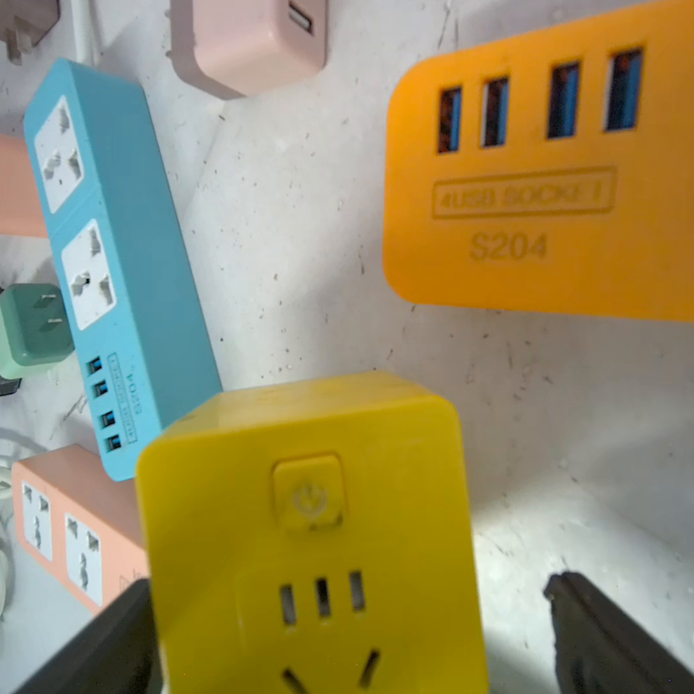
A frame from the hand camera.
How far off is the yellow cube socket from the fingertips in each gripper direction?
left: 0.3 inches; up: 1.1 inches; back: 0.5 inches
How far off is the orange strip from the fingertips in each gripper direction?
right: 1.4 inches; up: 3.0 inches; forward: 0.9 inches
